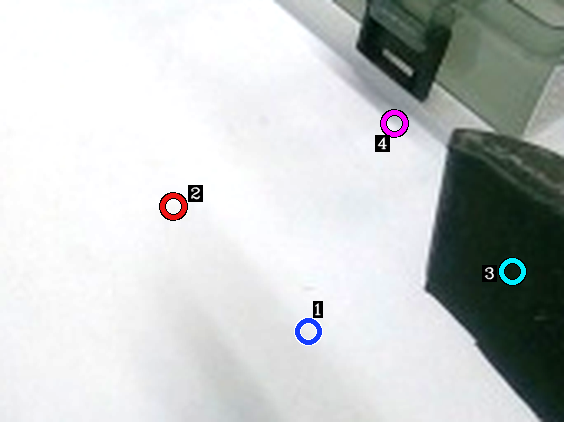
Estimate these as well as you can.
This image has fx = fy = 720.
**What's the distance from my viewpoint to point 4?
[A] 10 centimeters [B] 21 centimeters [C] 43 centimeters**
B

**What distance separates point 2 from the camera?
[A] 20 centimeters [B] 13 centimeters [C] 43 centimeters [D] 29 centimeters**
A

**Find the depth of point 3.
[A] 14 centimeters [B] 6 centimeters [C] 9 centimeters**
C

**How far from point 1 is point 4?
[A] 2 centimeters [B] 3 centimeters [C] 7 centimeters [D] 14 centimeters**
C

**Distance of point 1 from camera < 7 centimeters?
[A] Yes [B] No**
B

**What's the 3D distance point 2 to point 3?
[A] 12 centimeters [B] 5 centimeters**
A

